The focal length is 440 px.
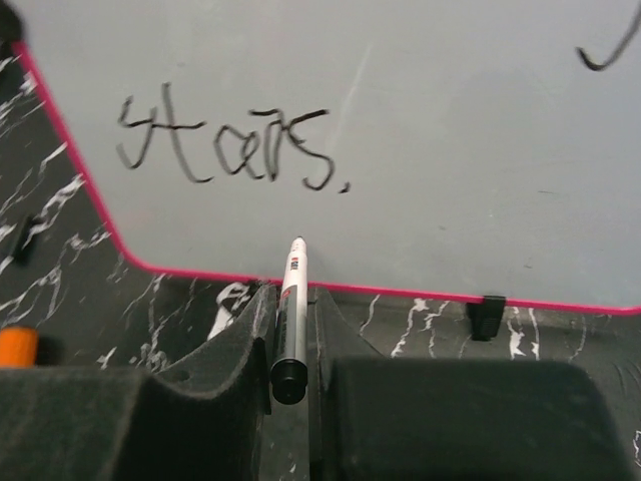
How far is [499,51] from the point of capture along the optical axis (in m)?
0.174

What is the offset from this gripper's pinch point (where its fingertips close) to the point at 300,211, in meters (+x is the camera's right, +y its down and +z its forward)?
(-0.002, -0.035, 0.100)

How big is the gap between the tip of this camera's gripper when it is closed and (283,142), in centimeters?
9.9

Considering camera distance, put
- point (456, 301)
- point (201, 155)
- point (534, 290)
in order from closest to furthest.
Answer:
point (201, 155) → point (534, 290) → point (456, 301)

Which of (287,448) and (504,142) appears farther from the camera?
(504,142)

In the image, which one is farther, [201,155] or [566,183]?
[201,155]

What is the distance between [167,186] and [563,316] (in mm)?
265

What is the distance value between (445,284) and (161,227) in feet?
0.599

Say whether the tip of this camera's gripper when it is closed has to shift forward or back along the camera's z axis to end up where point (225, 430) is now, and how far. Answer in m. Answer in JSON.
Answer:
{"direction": "back", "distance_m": 0.097}

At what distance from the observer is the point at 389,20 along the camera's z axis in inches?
6.83

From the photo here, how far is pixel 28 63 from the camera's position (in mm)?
213

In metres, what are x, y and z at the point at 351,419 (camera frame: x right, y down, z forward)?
(0.002, 0.013, 0.032)

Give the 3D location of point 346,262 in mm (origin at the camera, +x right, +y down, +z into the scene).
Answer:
(16, 13, 272)

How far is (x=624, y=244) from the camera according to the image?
0.740 feet

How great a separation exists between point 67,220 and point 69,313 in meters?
0.085

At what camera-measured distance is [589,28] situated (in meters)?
0.163

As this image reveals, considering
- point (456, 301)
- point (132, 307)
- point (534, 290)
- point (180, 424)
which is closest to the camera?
point (180, 424)

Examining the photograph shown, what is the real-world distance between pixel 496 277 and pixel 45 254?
339 mm

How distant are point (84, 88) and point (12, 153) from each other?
0.826 ft

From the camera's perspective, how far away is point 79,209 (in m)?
0.364

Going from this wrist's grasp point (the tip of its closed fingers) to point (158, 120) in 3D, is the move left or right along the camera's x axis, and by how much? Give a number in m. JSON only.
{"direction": "left", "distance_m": 0.074}

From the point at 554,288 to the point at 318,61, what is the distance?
0.187 meters

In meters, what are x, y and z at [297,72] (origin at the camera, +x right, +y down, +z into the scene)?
(-0.010, -0.075, 0.194)

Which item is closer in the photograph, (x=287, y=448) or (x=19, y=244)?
(x=287, y=448)

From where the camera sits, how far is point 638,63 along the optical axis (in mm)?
168

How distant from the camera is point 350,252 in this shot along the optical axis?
264 millimetres

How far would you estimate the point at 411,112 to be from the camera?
0.649ft
